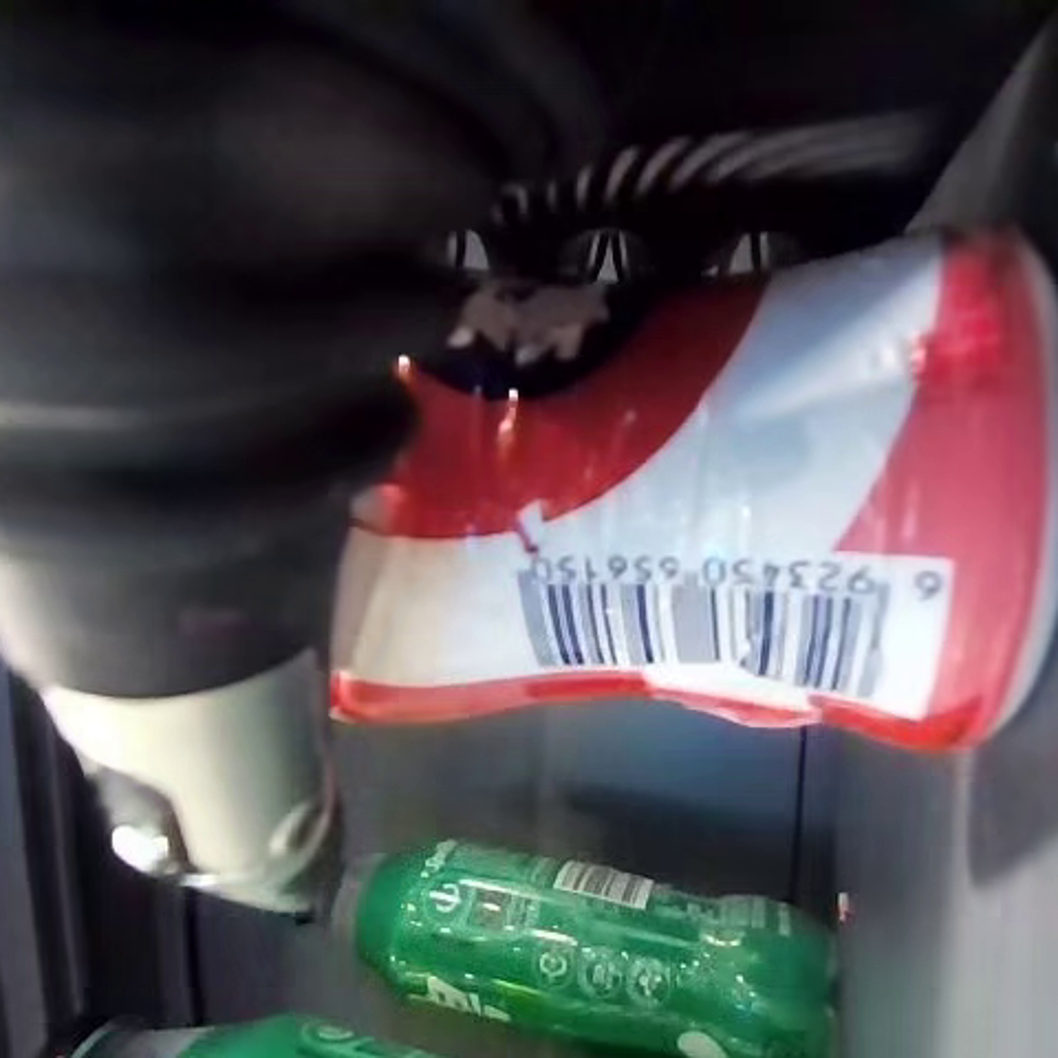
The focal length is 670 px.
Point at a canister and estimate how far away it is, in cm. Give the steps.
Location: (754, 508)
Endpoints: (697, 709), (717, 279)
Size in pixels = √((717 - 697)² + (709 - 279)²) = 430 px
Actual size ≈ 5.2 cm
Distance = focal length × actual size / size in pixels = 670 × 5.2 / 430 = 8.1 cm
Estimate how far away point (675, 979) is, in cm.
22.0
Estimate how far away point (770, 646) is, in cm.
7.7
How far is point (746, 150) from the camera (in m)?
0.075
